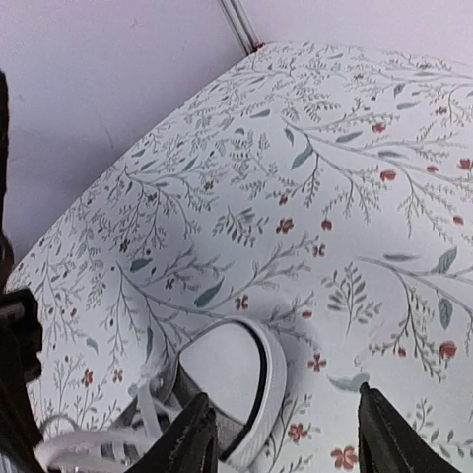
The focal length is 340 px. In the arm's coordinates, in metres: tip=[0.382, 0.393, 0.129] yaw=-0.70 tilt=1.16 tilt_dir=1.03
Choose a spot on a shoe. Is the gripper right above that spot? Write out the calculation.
Shoe: pixel (234, 364)
Going straight down, the gripper lands at: (352, 434)
Error right in the image ≈ -0.061 m
Error up in the image ≈ 0.045 m
Image right, in the arm's axes = (cos(yaw), sin(yaw)) = (cos(-0.70), sin(-0.70)) = (0.765, -0.644)
Image up, in the arm's axes = (-sin(yaw), cos(yaw)) = (0.644, 0.765)
Move = error right × image right + error up × image up = -0.061 × (0.765, -0.644) + 0.045 × (0.644, 0.765) = (-0.018, 0.074) m
Target = tip + move = (0.382, 0.393) + (-0.018, 0.074) = (0.364, 0.467) m
Distance to move = √((-0.018)² + 0.074²) = 0.076 m
Lined up (within 0.02 m)? 0.076 ≥ 0.02, so no
